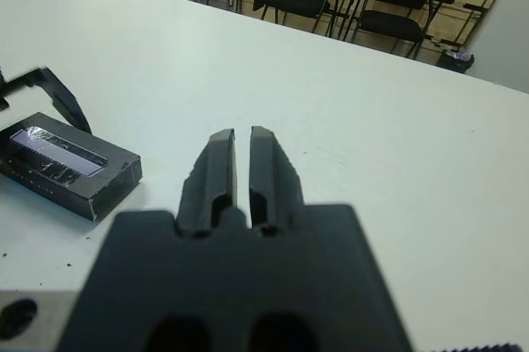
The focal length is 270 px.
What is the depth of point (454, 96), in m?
0.461
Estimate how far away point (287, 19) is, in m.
2.484
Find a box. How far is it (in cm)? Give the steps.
Location: (69, 166)
Opposite edges: (44, 196), (74, 127)
Span in pixels = sqrt((74 - 44)^2 + (196 - 127)^2) = 75 px
True span: about 6.4 cm
Distance = focal length * true span / span in pixels = 270 * 6.4 / 75 = 23.0 cm
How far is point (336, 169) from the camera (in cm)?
28.3
